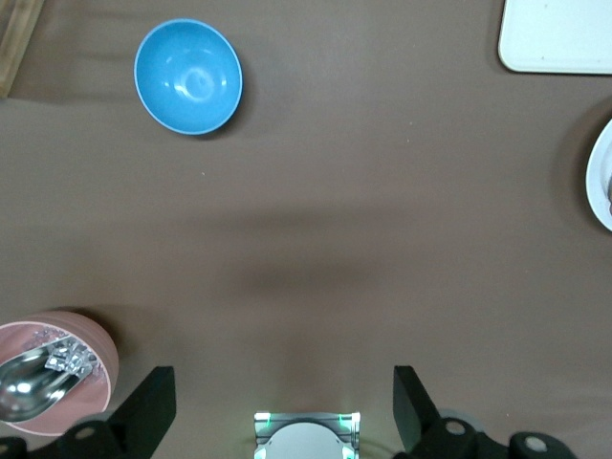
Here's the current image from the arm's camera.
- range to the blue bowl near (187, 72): 49 cm
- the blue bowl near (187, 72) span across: 13 cm
